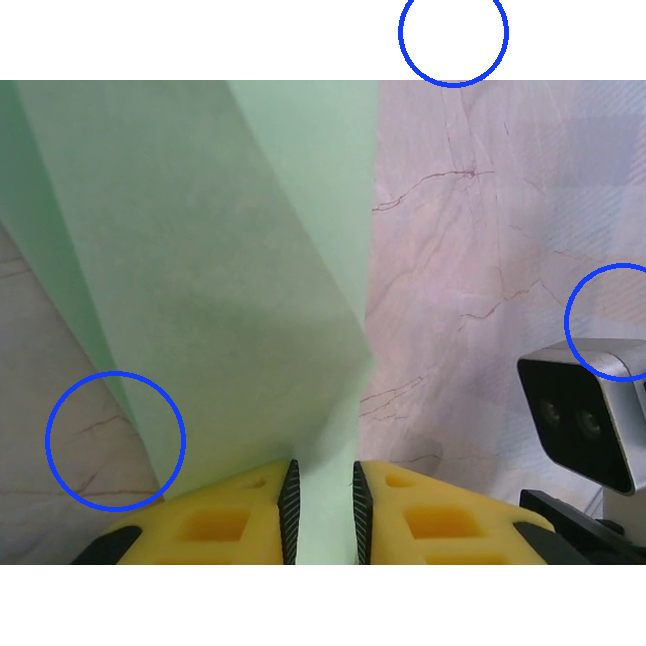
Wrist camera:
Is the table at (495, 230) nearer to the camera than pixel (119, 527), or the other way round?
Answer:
pixel (119, 527)
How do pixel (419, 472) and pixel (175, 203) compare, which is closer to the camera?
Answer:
pixel (175, 203)
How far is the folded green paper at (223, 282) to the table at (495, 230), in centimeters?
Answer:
10.6
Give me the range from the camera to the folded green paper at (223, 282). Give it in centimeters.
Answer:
7.1
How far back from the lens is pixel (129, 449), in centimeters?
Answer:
6.6
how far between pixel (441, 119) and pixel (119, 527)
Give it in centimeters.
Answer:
11.2
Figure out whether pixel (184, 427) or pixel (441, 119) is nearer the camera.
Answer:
pixel (184, 427)
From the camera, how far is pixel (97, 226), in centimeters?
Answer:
5.5
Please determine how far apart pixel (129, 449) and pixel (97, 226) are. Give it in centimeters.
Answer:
3.5
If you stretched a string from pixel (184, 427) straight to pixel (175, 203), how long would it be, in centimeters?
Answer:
3.8
